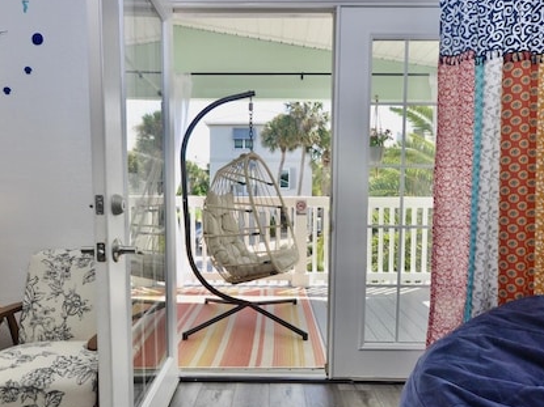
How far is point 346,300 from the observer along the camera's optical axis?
2.22 meters

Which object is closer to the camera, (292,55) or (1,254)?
(1,254)

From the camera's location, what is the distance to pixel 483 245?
1884 mm

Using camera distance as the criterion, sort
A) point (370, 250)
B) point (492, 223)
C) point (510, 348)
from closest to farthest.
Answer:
point (510, 348) → point (492, 223) → point (370, 250)

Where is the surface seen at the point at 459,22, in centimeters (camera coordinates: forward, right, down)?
(188, 87, -84)

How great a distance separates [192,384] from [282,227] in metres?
1.71

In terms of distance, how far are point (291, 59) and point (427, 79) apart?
3295 millimetres

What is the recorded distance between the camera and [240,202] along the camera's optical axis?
390 centimetres

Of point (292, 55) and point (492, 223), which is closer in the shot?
point (492, 223)

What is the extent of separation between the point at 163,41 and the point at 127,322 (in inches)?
55.8

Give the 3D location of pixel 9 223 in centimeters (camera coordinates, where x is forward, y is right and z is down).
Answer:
(212, -140, 11)

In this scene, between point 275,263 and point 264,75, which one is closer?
point 275,263

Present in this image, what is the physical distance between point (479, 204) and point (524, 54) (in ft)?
2.33

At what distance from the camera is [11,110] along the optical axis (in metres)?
2.09

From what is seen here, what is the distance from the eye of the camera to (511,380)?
1.15m

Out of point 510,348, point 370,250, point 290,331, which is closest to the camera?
point 510,348

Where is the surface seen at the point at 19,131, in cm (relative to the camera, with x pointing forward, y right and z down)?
(210, -133, -38)

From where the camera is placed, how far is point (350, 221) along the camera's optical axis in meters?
2.20

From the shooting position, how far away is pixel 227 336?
2.94 metres

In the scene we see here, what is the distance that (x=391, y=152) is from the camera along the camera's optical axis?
226 cm

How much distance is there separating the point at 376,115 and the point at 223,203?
5.42 ft

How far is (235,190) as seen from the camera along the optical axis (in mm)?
3807

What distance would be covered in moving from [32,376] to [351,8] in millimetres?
2246
